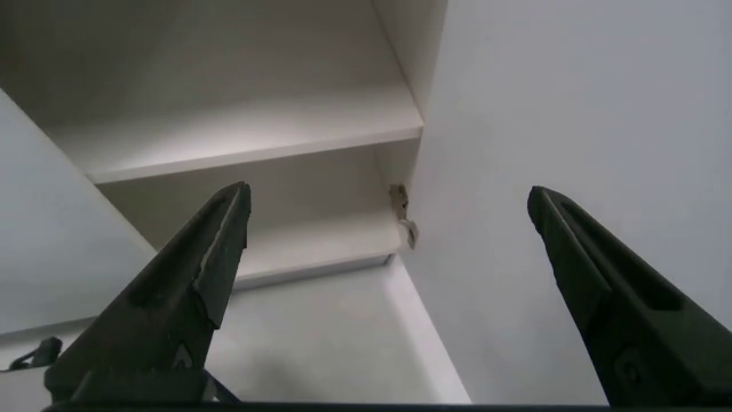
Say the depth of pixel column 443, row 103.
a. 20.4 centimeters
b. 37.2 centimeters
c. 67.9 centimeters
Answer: b
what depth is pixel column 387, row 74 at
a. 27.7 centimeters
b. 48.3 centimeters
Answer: b
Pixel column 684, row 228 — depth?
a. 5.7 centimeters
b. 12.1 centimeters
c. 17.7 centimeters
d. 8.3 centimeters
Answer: c
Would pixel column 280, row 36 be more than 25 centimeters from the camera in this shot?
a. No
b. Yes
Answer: b
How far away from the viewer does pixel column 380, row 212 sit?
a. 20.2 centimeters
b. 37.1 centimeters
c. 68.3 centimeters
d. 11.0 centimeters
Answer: c
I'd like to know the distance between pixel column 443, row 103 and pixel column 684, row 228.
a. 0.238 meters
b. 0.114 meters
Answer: a
